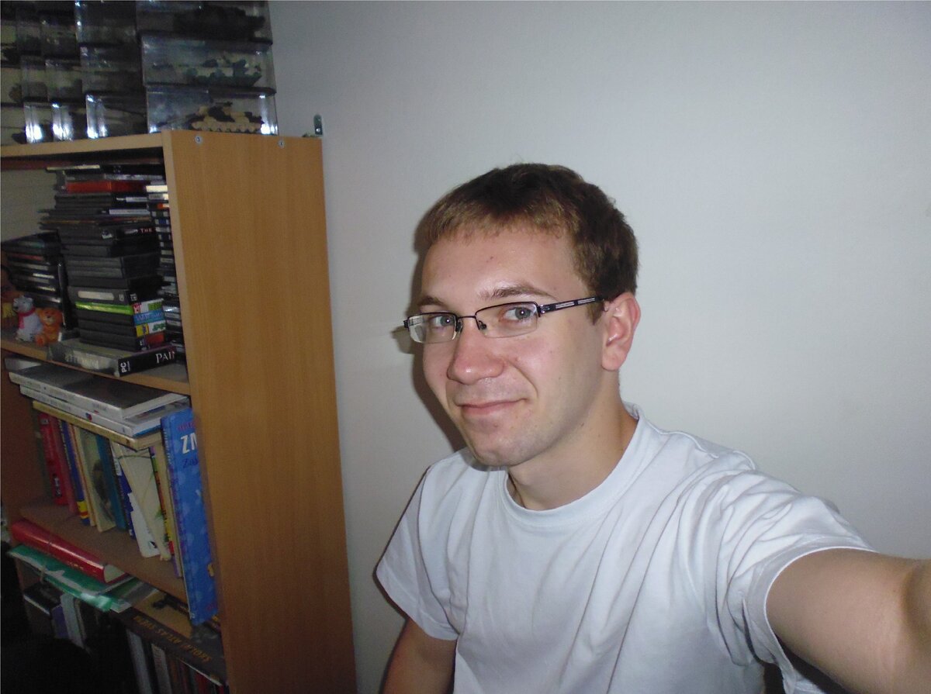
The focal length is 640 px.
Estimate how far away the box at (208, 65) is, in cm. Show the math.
Edges: (141, 60), (272, 64)
Physical size: about 17.5 cm
Apparent size = sqrt((272 - 141)^2 + (64 - 60)^2) = 131 px
Distance = focal length * physical size / apparent size = 640 * 17.5 / 131 = 85.5 cm
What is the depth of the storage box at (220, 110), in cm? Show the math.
Edges: (146, 108), (275, 111)
Physical size: about 17.5 cm
Apparent size = sqrt((275 - 146)^2 + (111 - 108)^2) = 129 px
Distance = focal length * physical size / apparent size = 640 * 17.5 / 129 = 86.8 cm
